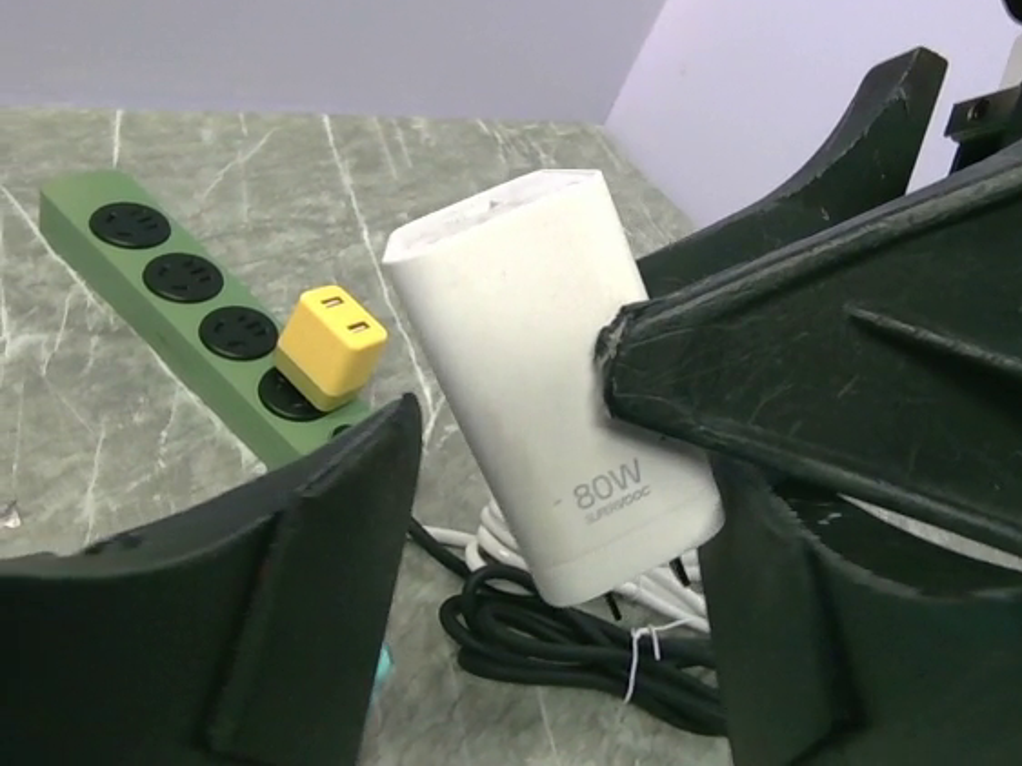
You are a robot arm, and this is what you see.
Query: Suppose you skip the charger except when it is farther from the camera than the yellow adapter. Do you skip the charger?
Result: Yes.
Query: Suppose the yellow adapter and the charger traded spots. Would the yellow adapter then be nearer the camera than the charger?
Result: Yes.
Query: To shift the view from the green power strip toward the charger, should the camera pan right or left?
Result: Right.
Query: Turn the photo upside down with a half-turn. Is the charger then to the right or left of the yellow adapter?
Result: Left.
